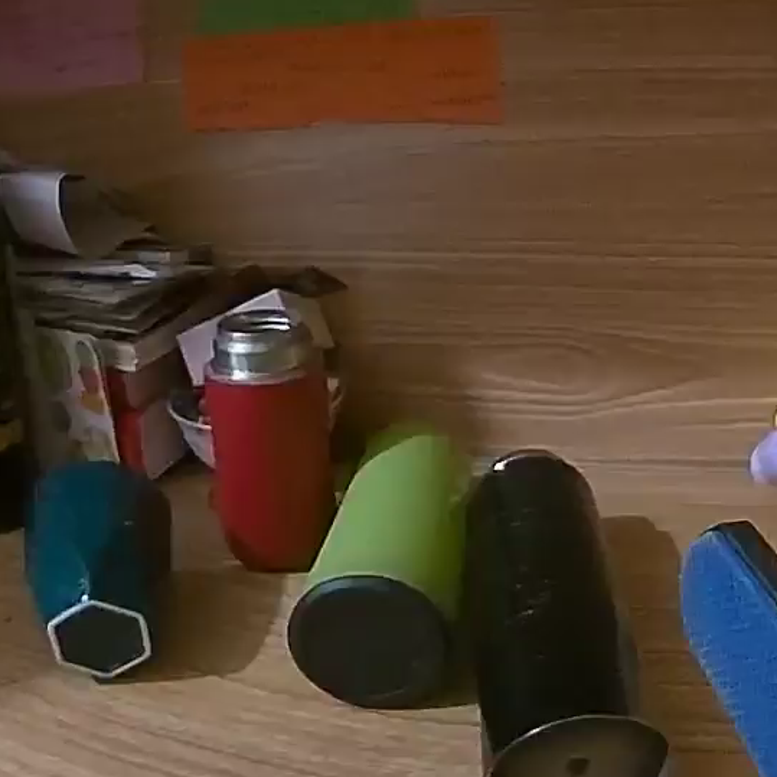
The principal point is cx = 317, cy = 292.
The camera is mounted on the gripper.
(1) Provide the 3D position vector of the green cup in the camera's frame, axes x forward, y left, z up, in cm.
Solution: (32.3, -2.7, -13.0)
